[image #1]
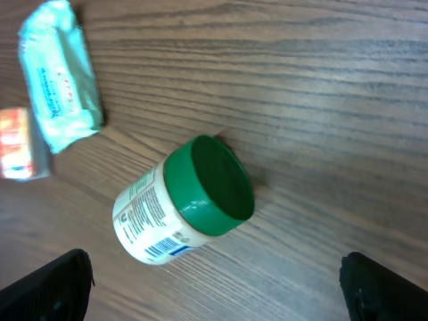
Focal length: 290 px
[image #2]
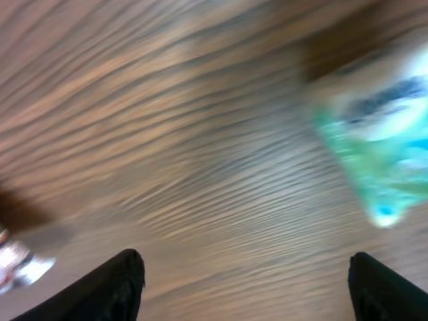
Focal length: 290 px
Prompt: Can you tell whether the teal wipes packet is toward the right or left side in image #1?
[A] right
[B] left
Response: B

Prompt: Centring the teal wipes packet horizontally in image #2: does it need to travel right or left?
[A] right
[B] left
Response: B

